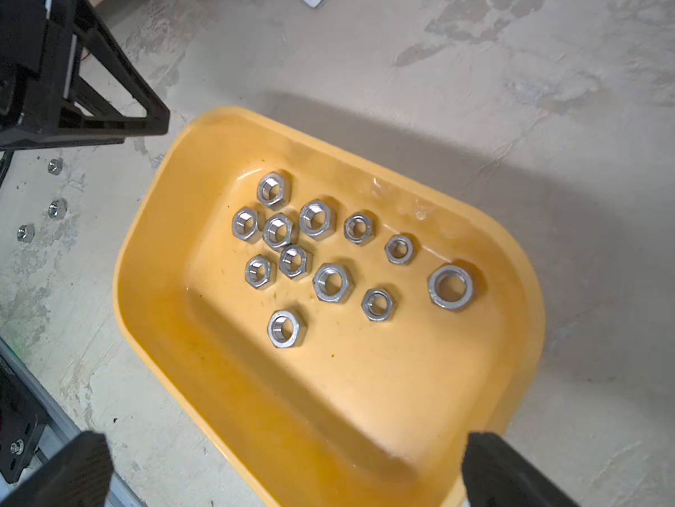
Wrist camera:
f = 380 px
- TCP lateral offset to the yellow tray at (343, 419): 3.5 cm right
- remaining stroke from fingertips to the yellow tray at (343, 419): 10.7 cm
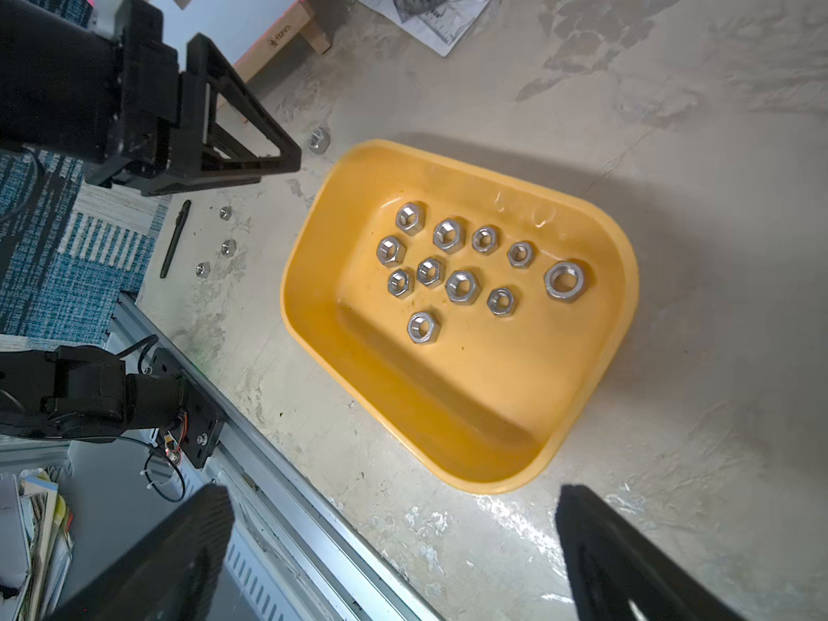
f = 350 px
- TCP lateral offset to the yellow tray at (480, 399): 6.4 cm right
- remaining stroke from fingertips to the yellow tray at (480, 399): 14.5 cm
